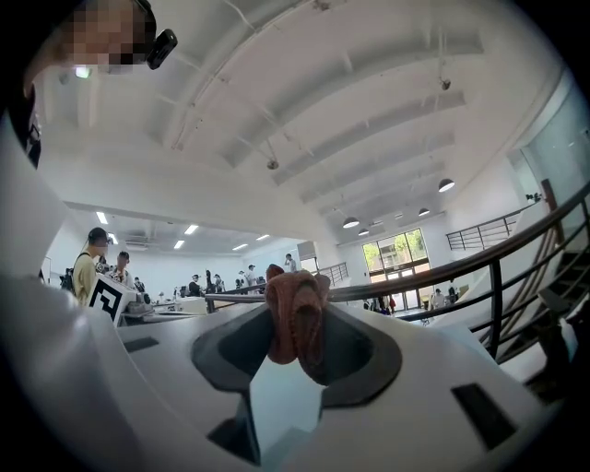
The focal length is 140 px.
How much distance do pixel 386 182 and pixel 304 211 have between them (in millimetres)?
3282

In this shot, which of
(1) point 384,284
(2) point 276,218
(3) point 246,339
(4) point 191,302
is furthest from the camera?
(2) point 276,218

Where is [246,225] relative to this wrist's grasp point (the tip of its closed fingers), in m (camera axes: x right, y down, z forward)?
(-1.087, -0.256, 2.883)

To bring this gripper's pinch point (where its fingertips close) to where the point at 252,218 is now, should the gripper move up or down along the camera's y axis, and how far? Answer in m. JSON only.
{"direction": "up", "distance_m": 0.419}

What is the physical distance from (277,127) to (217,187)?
166.1 centimetres

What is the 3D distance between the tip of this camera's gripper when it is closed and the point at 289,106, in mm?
2931

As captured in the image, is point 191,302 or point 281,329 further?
point 191,302

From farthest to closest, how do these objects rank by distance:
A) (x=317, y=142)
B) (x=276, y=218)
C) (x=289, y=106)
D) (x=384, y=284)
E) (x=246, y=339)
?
(x=276, y=218) > (x=317, y=142) > (x=289, y=106) > (x=384, y=284) > (x=246, y=339)

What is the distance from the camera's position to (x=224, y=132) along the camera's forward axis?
6.876ft

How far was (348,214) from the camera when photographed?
628.1 centimetres

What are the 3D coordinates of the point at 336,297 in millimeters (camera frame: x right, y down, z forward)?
(254, 396, 811)

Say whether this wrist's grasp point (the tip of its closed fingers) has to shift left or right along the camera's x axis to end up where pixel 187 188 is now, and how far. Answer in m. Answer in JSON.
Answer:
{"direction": "left", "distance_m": 1.937}

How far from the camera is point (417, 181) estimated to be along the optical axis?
13.408ft

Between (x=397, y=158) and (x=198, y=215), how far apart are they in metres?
5.372

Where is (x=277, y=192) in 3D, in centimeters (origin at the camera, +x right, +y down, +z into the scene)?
(-54.2, -129.7, 412.4)

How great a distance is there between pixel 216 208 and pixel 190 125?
61.35 inches

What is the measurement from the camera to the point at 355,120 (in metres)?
2.392

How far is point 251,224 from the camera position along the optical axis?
309.9cm

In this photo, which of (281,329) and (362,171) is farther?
(362,171)

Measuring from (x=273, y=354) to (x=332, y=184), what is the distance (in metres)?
4.990

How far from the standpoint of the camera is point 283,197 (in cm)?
427.6

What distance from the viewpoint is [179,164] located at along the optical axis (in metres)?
1.983

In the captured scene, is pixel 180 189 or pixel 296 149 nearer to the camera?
pixel 180 189

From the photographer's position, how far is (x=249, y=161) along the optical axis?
297.7 centimetres

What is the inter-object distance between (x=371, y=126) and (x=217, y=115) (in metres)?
3.238

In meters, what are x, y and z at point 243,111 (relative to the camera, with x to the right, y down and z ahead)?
(-0.884, -2.110, 1.820)

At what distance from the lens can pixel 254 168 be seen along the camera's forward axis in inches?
128.39
